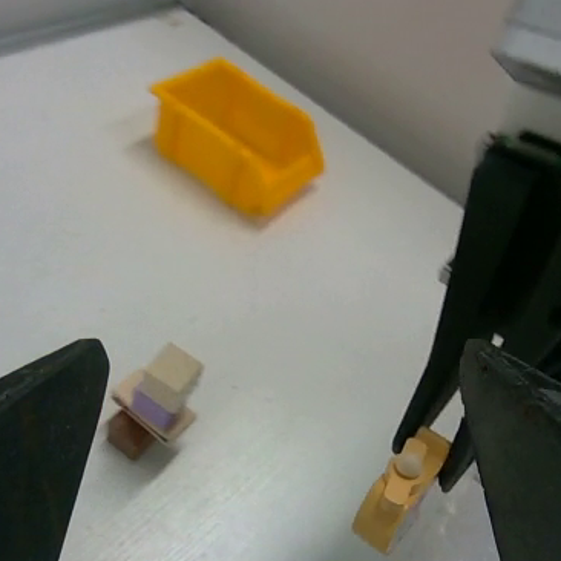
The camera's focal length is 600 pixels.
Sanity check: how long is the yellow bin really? 189 mm.
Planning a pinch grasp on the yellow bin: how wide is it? 133 mm.
